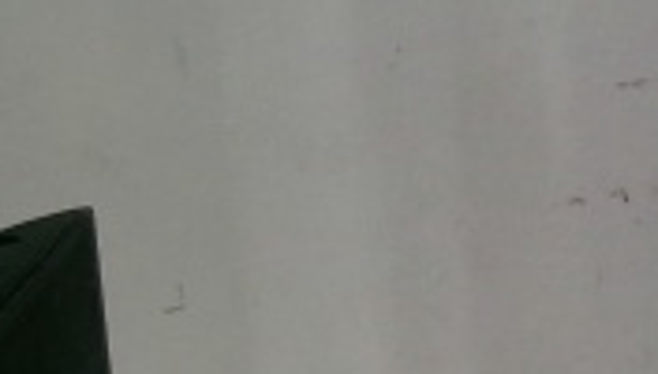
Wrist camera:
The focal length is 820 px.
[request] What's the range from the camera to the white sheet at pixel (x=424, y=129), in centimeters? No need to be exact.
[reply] Its depth is about 20cm.
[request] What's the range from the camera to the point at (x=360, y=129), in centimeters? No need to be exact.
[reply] Somewhere near 21cm.
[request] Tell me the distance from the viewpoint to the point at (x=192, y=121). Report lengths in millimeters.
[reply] 210mm or so.
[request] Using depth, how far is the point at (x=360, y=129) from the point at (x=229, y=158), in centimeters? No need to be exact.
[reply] Estimated: 3cm.
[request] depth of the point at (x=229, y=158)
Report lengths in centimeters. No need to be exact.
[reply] The camera is 21cm from the point at (x=229, y=158).
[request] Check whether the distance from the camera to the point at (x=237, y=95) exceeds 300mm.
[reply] Nope
